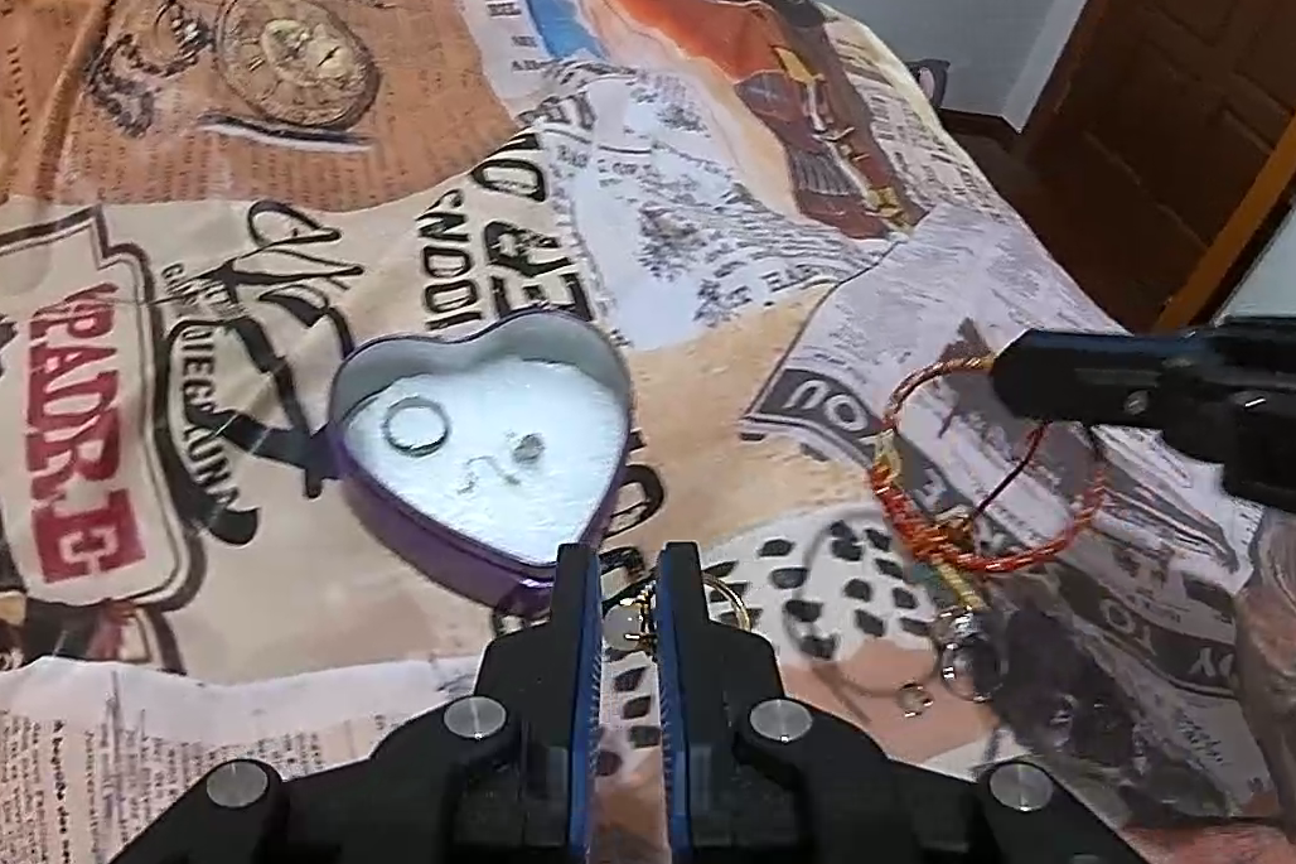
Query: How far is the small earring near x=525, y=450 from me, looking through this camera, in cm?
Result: Depth: 24.6 cm.
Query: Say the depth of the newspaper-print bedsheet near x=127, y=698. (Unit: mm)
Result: Maybe 168 mm.
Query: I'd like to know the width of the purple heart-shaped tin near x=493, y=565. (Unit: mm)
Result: Just about 96 mm.
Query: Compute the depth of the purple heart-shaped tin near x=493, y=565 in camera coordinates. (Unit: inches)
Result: 8.5 in, roughly.
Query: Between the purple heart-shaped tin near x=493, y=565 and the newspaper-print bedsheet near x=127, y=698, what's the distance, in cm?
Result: They're about 11.7 cm apart.
